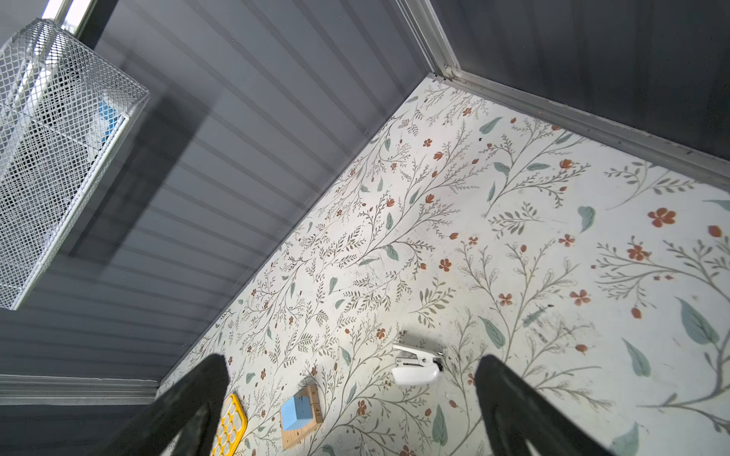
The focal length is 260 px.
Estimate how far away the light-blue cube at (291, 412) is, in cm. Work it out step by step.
True size ~ 4.2 cm
Edge pixels: (281, 415), (311, 409)
Size in pixels = sqrt((311 - 281)**2 + (415 - 409)**2) = 31 px
Depth = focal length * true size / size in pixels = 260 * 4.2 / 31 = 35.2 cm
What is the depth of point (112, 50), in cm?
37.0
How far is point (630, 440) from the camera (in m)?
0.192
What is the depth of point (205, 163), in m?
0.504
